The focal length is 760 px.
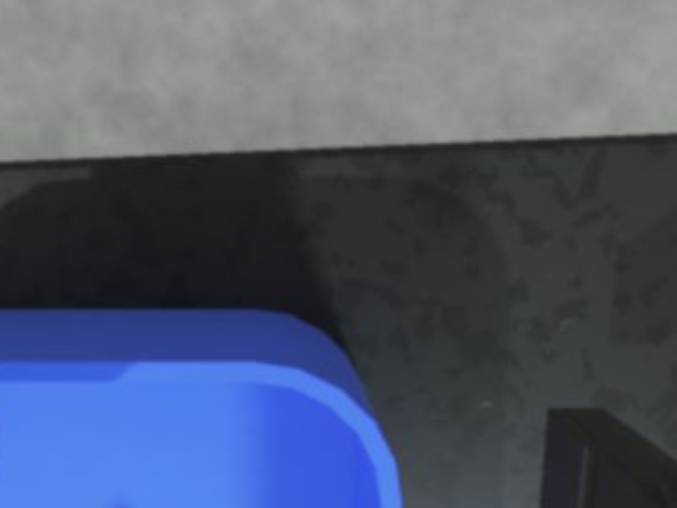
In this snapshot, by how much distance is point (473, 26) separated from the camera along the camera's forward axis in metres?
0.94

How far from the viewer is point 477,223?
0.18m

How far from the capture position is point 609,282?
183mm

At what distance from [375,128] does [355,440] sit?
794 mm

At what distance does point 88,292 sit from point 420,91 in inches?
32.07

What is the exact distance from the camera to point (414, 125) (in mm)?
948

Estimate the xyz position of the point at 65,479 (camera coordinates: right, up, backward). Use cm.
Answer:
(-6.5, -5.4, -17.3)

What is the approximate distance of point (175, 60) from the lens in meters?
0.91

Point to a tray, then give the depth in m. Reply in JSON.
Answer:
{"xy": [141, 481], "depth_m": 0.175}

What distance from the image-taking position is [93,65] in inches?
35.30

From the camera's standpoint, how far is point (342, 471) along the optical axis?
180mm

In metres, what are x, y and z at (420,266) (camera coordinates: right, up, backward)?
(0.018, -0.003, -0.178)

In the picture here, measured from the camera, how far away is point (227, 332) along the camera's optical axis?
153 mm
